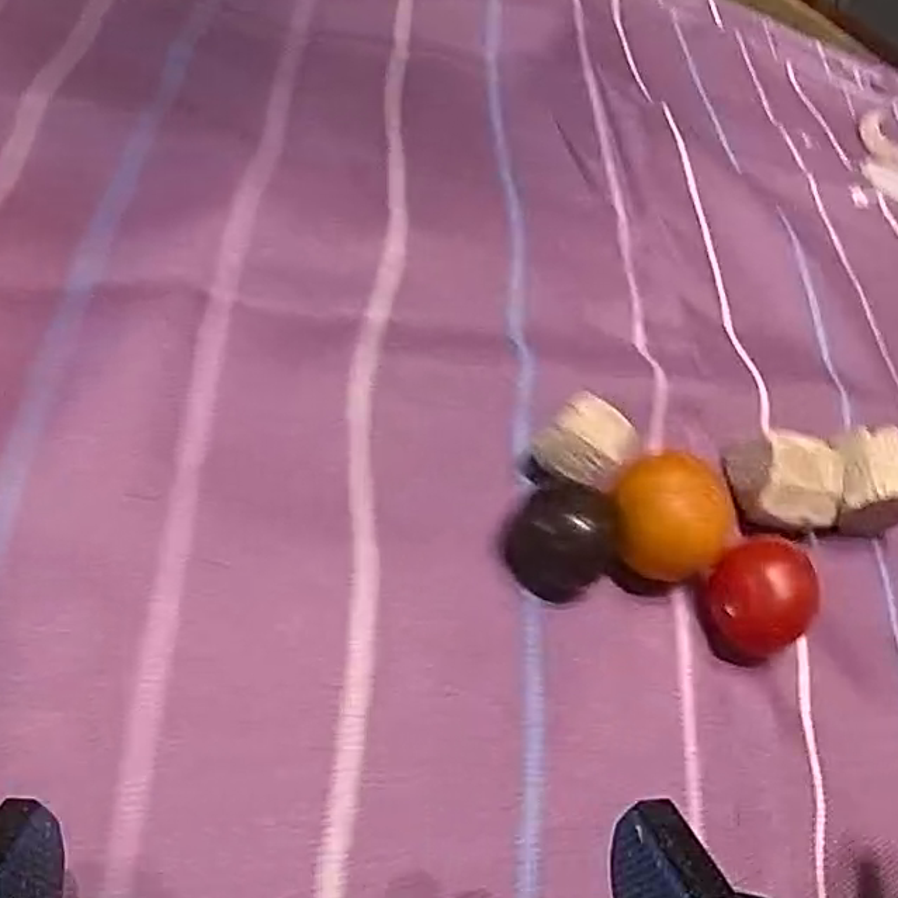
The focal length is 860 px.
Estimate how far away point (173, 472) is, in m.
0.207
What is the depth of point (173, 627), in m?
0.190
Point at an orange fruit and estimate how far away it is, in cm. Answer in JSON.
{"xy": [675, 503], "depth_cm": 20.0}
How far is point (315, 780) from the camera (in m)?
0.180
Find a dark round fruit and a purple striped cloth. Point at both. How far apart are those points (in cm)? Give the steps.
Dark round fruit: pixel (557, 548), depth ~ 20.0 cm
Purple striped cloth: pixel (315, 180), depth ~ 26.3 cm
Difference in the image plane ~ 13.7 cm
Depth difference = 26.3 - 20.0 = 6.3 cm
Straight-line distance = sqrt(difference in the image plane**2 + depth difference**2) = sqrt(13.7**2 + 6.3**2) = 15.1 cm
